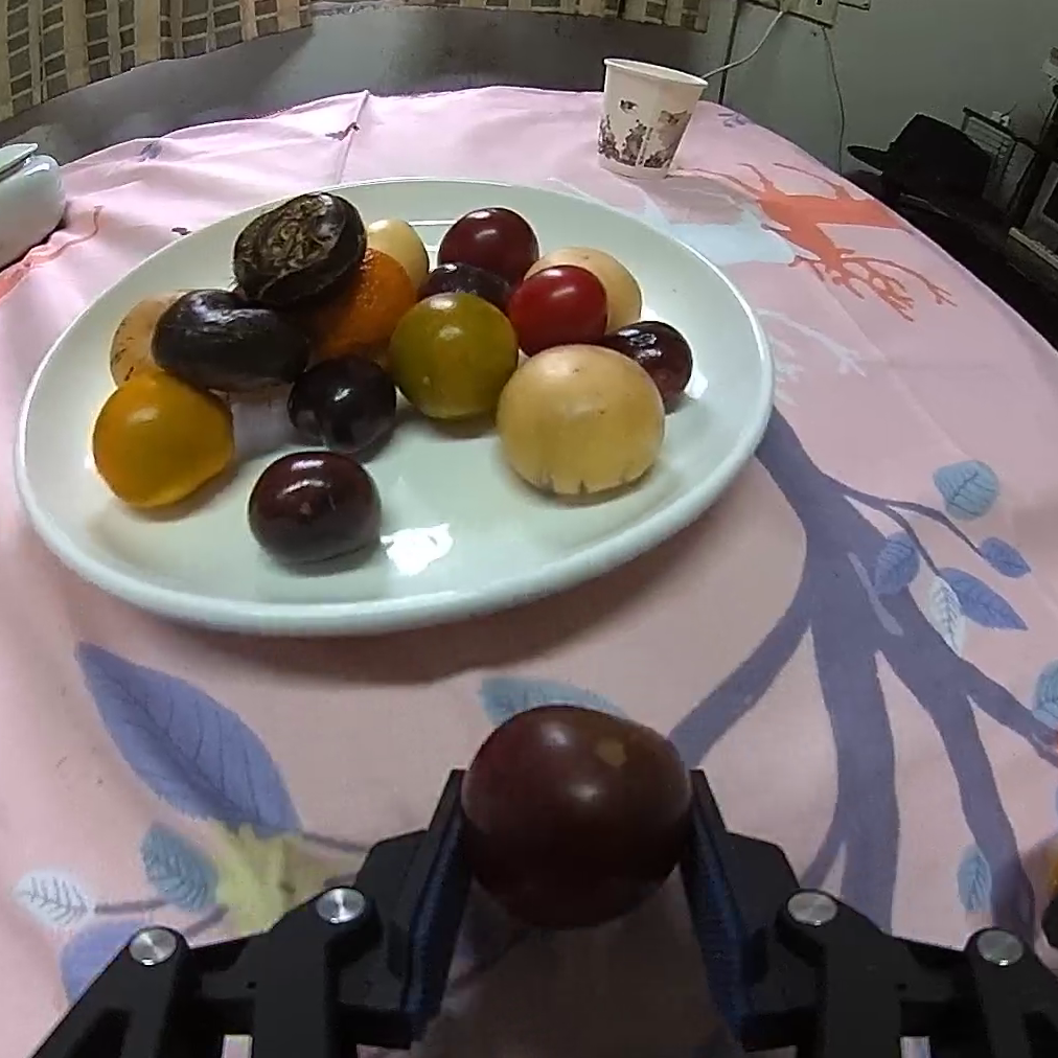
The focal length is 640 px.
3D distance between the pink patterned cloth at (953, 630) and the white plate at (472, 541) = 5.8in
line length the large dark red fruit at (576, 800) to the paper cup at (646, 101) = 17.0in
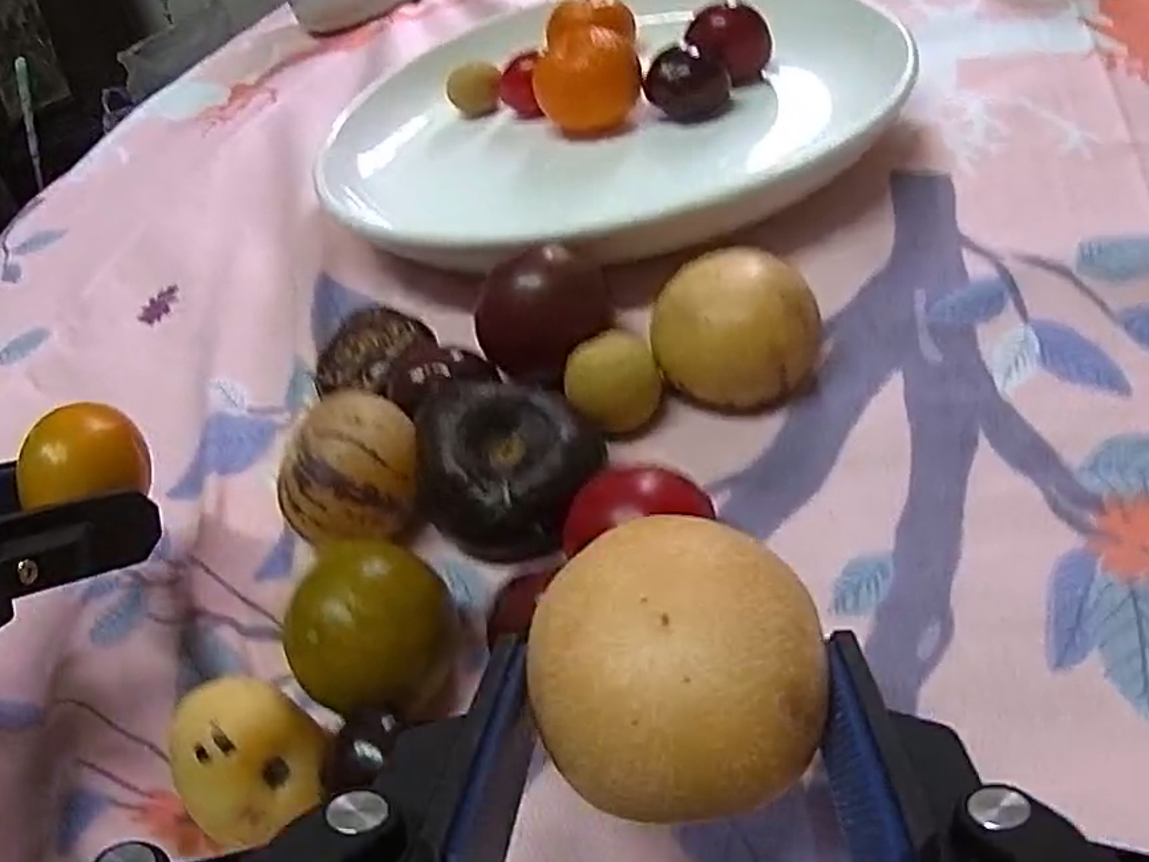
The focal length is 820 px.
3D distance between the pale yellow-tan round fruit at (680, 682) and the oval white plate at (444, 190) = 11.0in
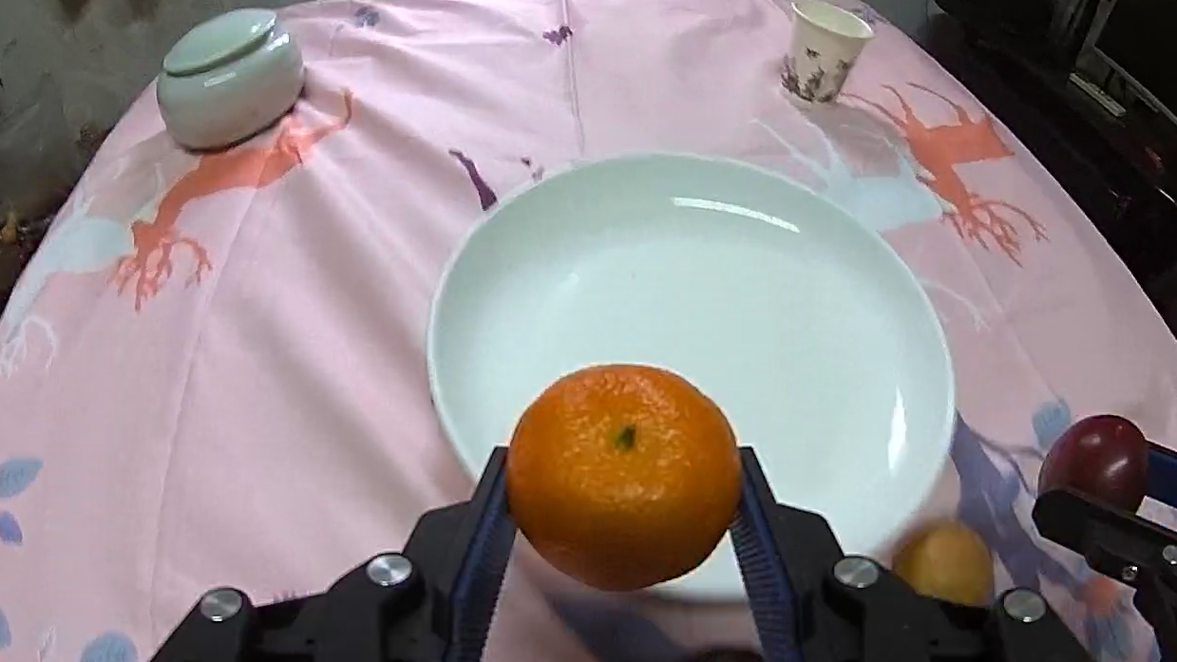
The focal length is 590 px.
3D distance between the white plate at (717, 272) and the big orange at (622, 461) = 9.6in
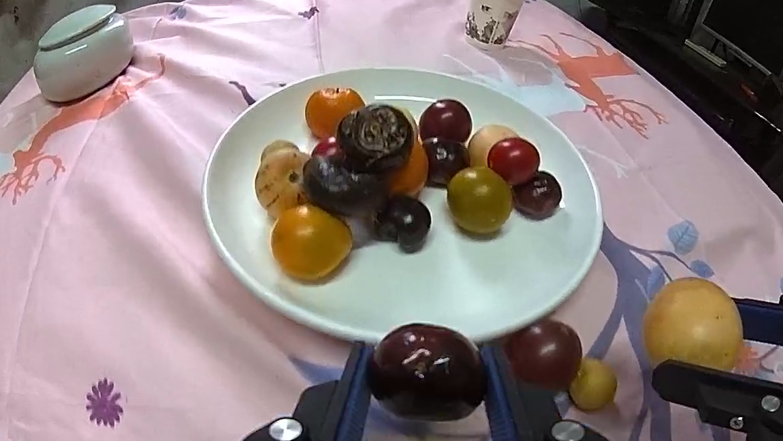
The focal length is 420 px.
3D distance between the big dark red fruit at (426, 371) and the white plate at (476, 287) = 5.4in
